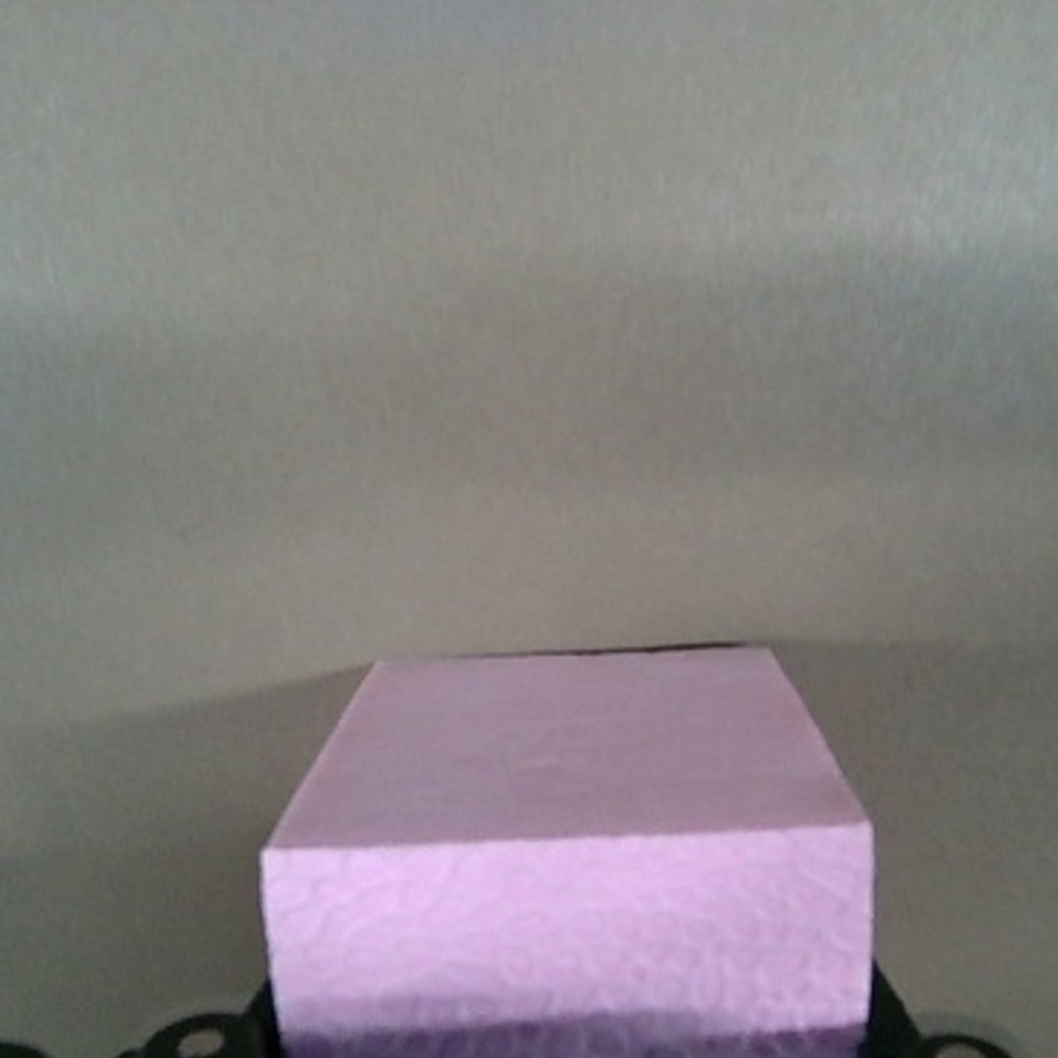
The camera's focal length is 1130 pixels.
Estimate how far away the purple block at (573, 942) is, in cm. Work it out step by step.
True size ~ 5.9 cm
Opposite edges: (270, 947), (870, 939)
Size in pixels = sqrt((870 - 270)**2 + (947 - 939)**2) = 600 px
Depth = focal length * true size / size in pixels = 1130 * 5.9 / 600 = 11.1 cm
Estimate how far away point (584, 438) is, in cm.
16.2
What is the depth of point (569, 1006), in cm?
11.1
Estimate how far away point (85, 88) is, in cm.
14.5
